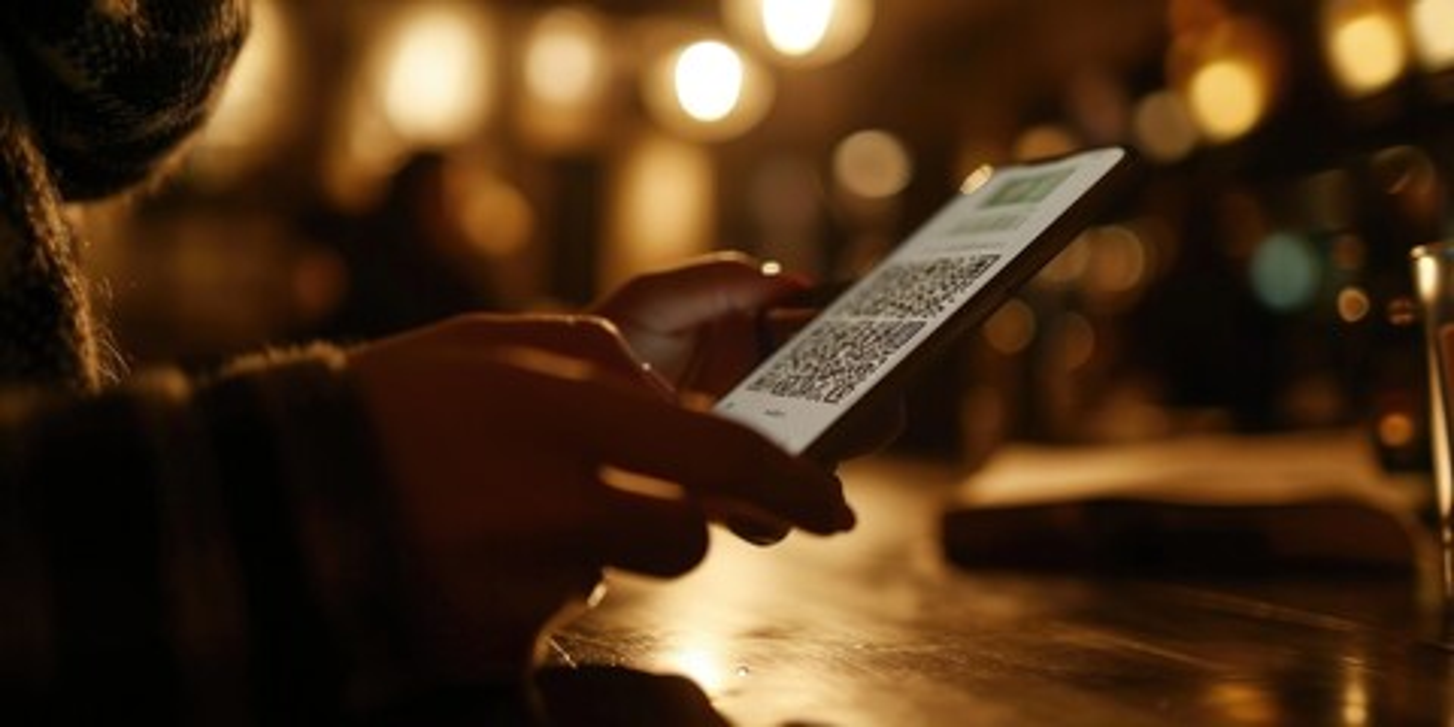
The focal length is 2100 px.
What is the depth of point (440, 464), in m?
0.481
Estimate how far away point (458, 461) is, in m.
0.481
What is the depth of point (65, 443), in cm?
47.1
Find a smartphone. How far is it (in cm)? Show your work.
Pixel: (925, 295)
Opposite edges: (755, 428), (1125, 149)
Apparent size = sqrt((1125 - 755)^2 + (428 - 149)^2) = 463 px
Actual size: about 13.5 cm
Depth = focal length * actual size / apparent size = 2100 * 13.5 / 463 = 61.2 cm
